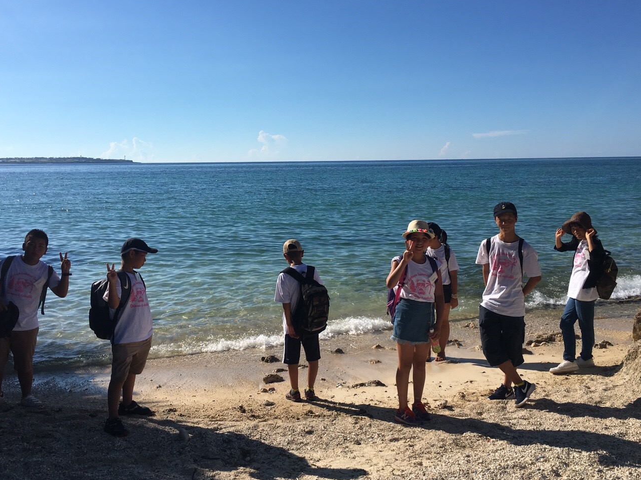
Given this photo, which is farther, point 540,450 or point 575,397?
point 575,397

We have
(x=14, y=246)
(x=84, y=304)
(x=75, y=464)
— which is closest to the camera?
(x=75, y=464)

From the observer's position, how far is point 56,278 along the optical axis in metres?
4.89

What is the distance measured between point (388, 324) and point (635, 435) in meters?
4.94

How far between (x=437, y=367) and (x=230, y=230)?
15.3 metres

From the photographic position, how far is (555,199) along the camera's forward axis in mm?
35548

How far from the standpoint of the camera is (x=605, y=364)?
239 inches

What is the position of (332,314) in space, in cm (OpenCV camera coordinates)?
(22, 145, 935)

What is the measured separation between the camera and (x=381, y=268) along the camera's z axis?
12.9 metres

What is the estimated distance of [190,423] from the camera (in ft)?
15.2

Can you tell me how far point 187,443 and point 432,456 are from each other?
2027 millimetres

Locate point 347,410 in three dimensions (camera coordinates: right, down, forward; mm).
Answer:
(279, 1775, 5040)

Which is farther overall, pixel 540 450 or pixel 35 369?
pixel 35 369

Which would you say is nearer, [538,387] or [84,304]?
[538,387]

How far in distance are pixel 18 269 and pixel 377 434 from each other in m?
3.81

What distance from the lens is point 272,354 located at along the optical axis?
24.0 ft

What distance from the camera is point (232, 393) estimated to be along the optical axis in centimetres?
596

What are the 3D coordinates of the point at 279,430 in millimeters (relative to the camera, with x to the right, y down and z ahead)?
(-379, 1741, 4405)

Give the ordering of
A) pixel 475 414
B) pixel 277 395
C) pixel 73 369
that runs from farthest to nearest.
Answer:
pixel 73 369 > pixel 277 395 > pixel 475 414

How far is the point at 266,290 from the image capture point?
10.9 meters

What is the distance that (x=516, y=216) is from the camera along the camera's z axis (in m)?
4.82

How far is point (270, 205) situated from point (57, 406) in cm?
2919

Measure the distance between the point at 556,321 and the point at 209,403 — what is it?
6573mm
